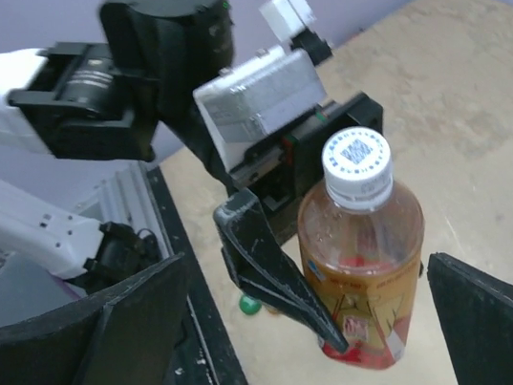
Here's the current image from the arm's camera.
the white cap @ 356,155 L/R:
right
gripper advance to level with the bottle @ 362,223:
3.8 cm
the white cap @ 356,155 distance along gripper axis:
4.7 cm
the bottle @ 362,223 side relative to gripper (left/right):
right
